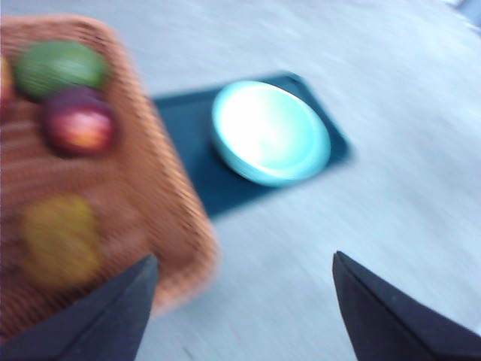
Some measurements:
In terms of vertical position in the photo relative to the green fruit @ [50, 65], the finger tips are further down.
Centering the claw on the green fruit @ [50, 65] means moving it 17.2 cm left and 6.0 cm up.
